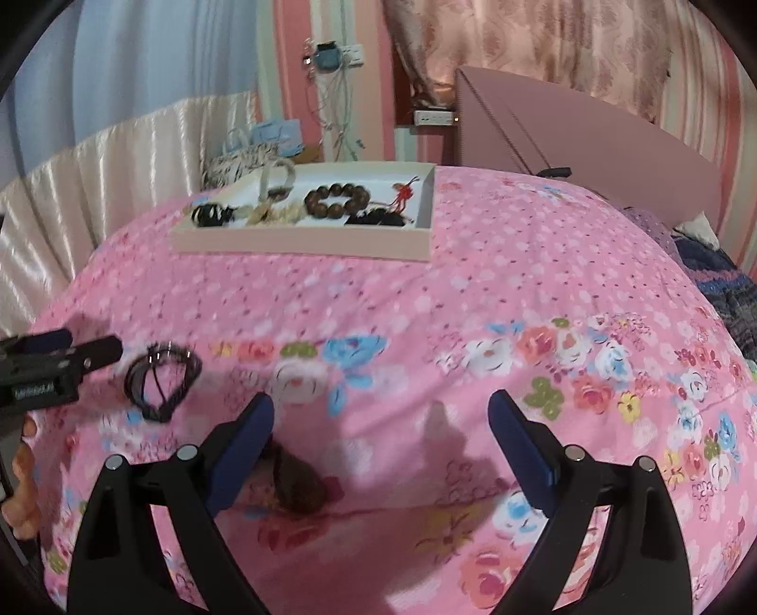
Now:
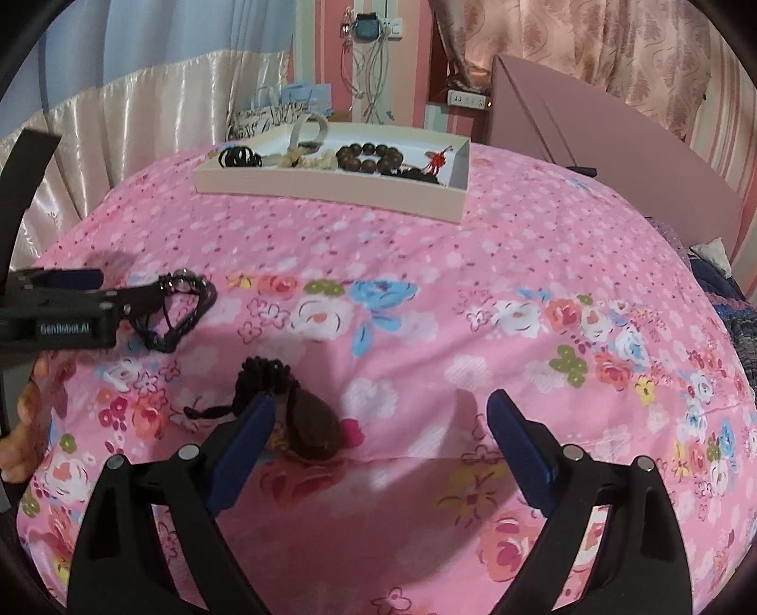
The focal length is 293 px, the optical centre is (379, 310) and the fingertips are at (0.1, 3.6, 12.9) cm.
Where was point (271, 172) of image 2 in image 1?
[241, 231]
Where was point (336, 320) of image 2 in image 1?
[311, 383]
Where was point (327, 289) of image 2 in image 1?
[301, 351]
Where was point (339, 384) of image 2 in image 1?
[319, 445]
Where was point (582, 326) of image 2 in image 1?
[558, 353]
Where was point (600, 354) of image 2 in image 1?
[577, 379]
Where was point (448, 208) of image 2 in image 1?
[415, 249]
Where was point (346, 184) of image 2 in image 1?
[314, 237]
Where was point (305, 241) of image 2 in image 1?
[278, 302]
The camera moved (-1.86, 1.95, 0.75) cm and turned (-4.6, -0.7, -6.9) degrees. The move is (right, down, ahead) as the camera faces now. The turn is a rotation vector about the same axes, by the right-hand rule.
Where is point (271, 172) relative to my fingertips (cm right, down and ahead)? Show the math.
In image 1: (241, 231)
Lens distortion: large, but it has little effect on this depth
Without the rotation = (241, 231) rotated by (4.6, 0.7, 6.9) degrees = (254, 189)
Parallax in x = 254 - 271 = -17 px
Pixels from centre = 254 - 379 = -125 px
Depth = (focal length * move right - pixels from centre * move ahead) / parallax = (293 * (-1.86) - (-125) * 0.75) / (-17) = (-544.98 - (-93.75)) / (-17) = -451.23 / (-17) = 26.5 cm
Right of the camera: about -11.2 cm
Down from the camera: about -14.3 cm
From the fingertips = (right, down, depth) - fingertips = (-11.2, -14.3, 26.5) - (0.1, 3.6, 12.9) = (-11.3, -17.9, 13.6) cm
Between the fingers? no
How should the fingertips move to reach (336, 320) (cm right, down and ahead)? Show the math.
In image 1: (311, 383)
Lens distortion: too large to triangulate
Depth: about 16.9 cm
Right of the camera = (x - centre x) * depth / focal length = (336 - 379) * 16.9 / 293 = -2.5 cm
Down from the camera = (y - centre y) * depth / focal length = (320 - 310) * 16.9 / 293 = 0.6 cm
From the fingertips = (right, down, depth) - fingertips = (-2.5, 0.6, 16.9) - (0.1, 3.6, 12.9) = (-2.6, -3.0, 4.0) cm
Between the fingers? no
